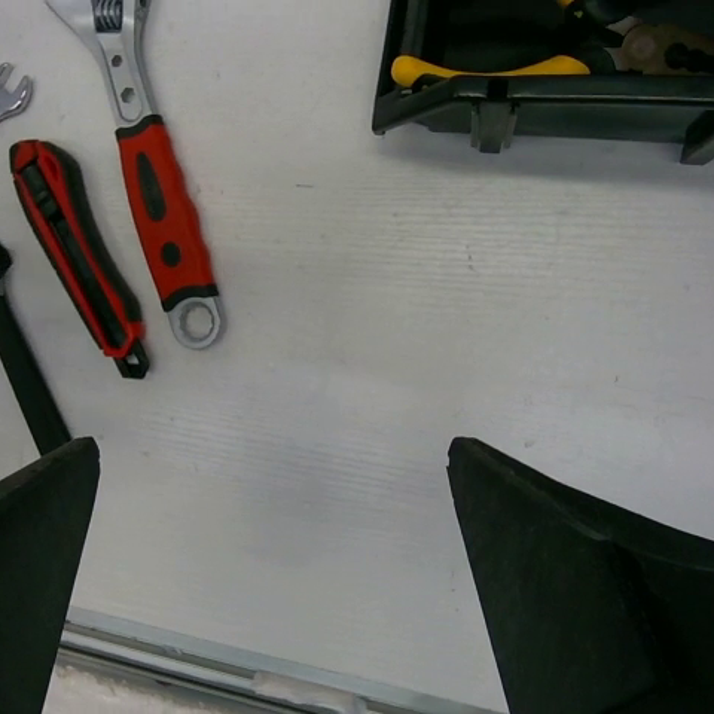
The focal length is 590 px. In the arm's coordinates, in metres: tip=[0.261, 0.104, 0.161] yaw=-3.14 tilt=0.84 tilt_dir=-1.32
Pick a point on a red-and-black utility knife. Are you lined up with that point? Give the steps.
Red-and-black utility knife: at (78, 261)
Going straight down, the gripper lands at: (360, 392)
Error right in the image ≈ -0.161 m
Error up in the image ≈ 0.075 m
Image right, in the arm's axes = (cos(yaw), sin(yaw)) = (cos(-3.14), sin(-3.14)) = (-1.000, -0.002)
Image up, in the arm's axes = (-sin(yaw), cos(yaw)) = (0.002, -1.000)
Move = error right * image right + error up * image up = -0.161 * (-1.000, -0.002) + 0.075 * (0.002, -1.000) = (0.161, -0.075) m
Target = tip + move = (0.261, 0.104) + (0.161, -0.075) = (0.422, 0.029) m
Length of the move = sqrt(0.161^2 + (-0.075)^2) = 0.178 m
Lined up (within 0.02 m)? 0.178 >= 0.02, so no
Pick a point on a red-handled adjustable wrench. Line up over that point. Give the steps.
Red-handled adjustable wrench: at (159, 208)
Going straight down, the gripper lands at: (360, 392)
Error right in the image ≈ -0.109 m
Error up in the image ≈ 0.102 m
Image right, in the arm's axes = (cos(yaw), sin(yaw)) = (cos(-3.14), sin(-3.14)) = (-1.000, -0.002)
Image up, in the arm's axes = (-sin(yaw), cos(yaw)) = (0.002, -1.000)
Move = error right * image right + error up * image up = -0.109 * (-1.000, -0.002) + 0.102 * (0.002, -1.000) = (0.109, -0.102) m
Target = tip + move = (0.261, 0.104) + (0.109, -0.102) = (0.370, 0.002) m
Length of the move = sqrt(0.109^2 + (-0.102)^2) = 0.149 m
Lined up before moving (within 0.02 m)? 0.149 >= 0.02, so no
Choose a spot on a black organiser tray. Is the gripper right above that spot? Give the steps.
Black organiser tray: at (539, 116)
Going straight down, the gripper lands at: (360, 392)
Error right in the image ≈ 0.081 m
Error up in the image ≈ 0.121 m
Image right, in the arm's axes = (cos(yaw), sin(yaw)) = (cos(-3.14), sin(-3.14)) = (-1.000, -0.002)
Image up, in the arm's axes = (-sin(yaw), cos(yaw)) = (0.002, -1.000)
Move = error right * image right + error up * image up = 0.081 * (-1.000, -0.002) + 0.121 * (0.002, -1.000) = (-0.081, -0.121) m
Target = tip + move = (0.261, 0.104) + (-0.081, -0.121) = (0.180, -0.017) m
Length of the move = sqrt((-0.081)^2 + (-0.121)^2) = 0.146 m
Lined up (within 0.02 m)? 0.146 >= 0.02, so no
